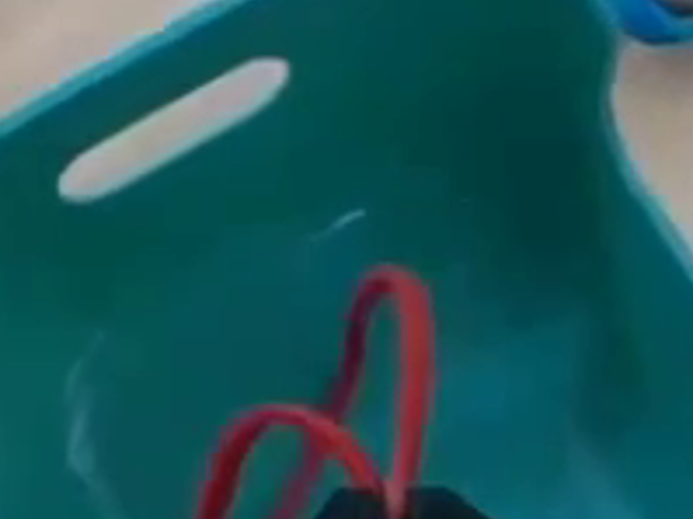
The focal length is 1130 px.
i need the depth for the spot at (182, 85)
14.2 cm.

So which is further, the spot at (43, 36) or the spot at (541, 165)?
The spot at (43, 36).

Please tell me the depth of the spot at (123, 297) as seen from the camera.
17.6 cm.

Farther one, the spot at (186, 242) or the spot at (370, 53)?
The spot at (186, 242).

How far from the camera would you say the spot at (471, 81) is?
15.9 cm.

